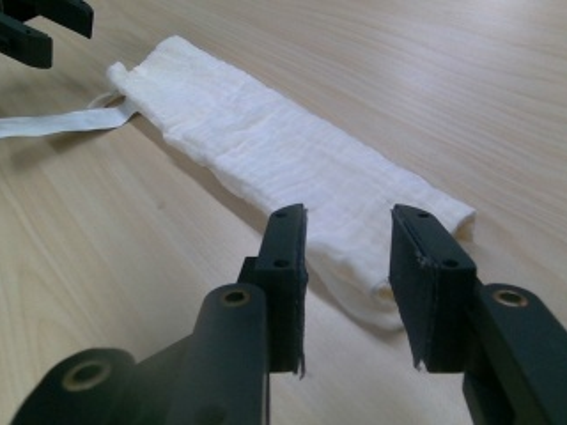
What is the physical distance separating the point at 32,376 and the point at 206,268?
0.09 meters

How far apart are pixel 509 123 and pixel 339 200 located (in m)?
0.12

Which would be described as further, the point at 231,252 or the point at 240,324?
the point at 231,252

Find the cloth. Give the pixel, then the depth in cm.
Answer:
(277,151), 21.5 cm

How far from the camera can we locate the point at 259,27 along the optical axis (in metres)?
0.35

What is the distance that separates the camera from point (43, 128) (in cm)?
29.0

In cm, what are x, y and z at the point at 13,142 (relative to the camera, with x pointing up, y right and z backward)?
(5.4, -20.9, -31.5)

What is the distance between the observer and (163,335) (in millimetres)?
179

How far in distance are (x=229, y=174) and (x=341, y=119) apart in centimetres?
8.4

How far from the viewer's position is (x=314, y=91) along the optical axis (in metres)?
0.27

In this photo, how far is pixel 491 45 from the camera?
0.26 m

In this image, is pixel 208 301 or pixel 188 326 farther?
pixel 188 326

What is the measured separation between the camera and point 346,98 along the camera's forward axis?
261mm

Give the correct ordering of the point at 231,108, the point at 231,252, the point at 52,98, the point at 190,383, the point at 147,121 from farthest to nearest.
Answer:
the point at 52,98
the point at 147,121
the point at 231,108
the point at 231,252
the point at 190,383

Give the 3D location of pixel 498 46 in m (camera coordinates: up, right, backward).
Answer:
(0.118, 0.154, -0.261)

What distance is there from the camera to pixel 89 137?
296 millimetres

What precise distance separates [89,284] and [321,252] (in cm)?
12.6

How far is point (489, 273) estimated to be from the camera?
0.16 metres
